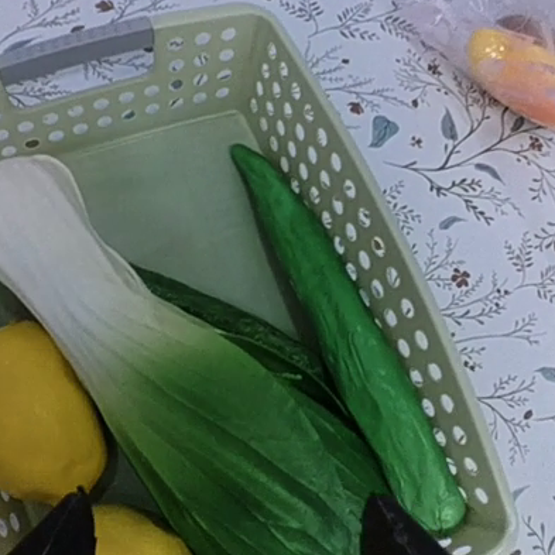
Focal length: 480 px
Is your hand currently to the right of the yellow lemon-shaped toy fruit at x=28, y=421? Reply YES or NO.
YES
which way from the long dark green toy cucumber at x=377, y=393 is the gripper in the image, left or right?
left
